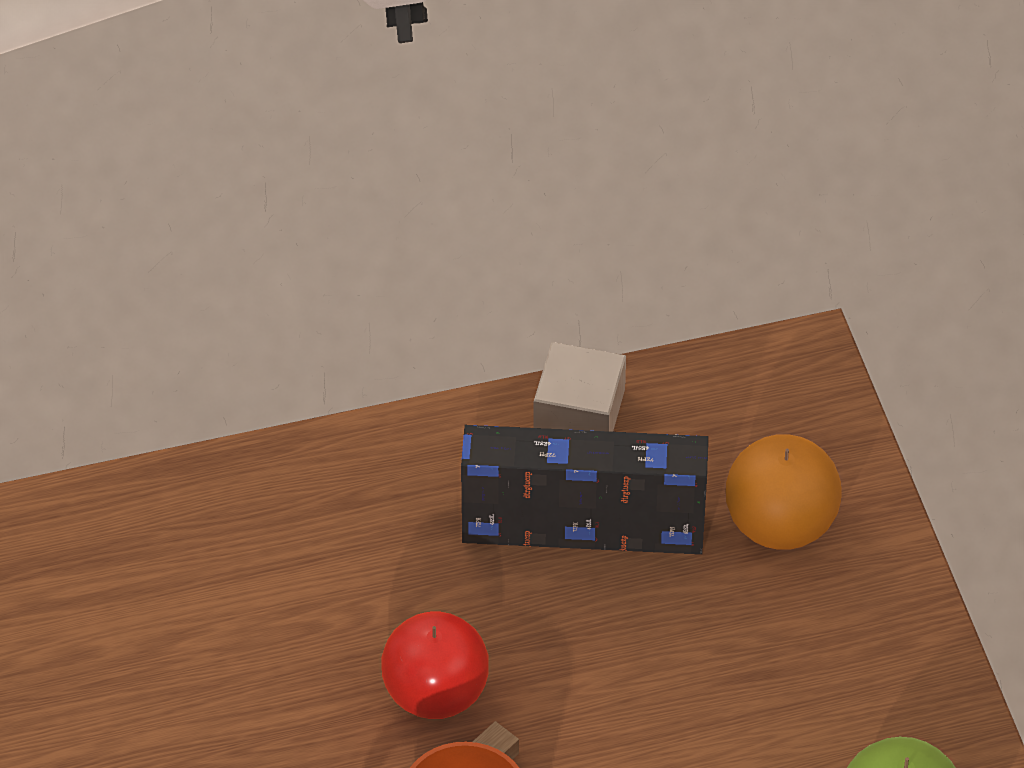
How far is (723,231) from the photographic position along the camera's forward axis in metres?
3.896

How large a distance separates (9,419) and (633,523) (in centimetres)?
112.5

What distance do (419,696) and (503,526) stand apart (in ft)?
0.557

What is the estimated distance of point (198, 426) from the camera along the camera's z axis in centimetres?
374.3

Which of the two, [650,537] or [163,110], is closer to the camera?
[650,537]

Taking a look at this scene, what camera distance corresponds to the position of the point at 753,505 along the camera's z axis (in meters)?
2.753

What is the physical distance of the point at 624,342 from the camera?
149.88 inches

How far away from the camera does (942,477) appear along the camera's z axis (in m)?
3.705

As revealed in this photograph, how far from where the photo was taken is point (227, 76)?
4.026m

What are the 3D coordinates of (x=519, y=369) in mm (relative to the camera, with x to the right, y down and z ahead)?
(7, -14, 3786)

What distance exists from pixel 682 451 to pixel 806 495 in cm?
9.1

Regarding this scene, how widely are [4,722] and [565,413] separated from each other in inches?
17.87

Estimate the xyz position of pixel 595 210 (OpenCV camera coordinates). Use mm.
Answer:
(82, -170, 3913)

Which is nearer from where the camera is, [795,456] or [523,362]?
[795,456]

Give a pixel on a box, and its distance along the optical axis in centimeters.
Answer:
(583, 489), 274.6 centimeters

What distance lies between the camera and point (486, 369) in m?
3.786

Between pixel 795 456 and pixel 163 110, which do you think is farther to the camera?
pixel 163 110

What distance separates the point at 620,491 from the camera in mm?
2745
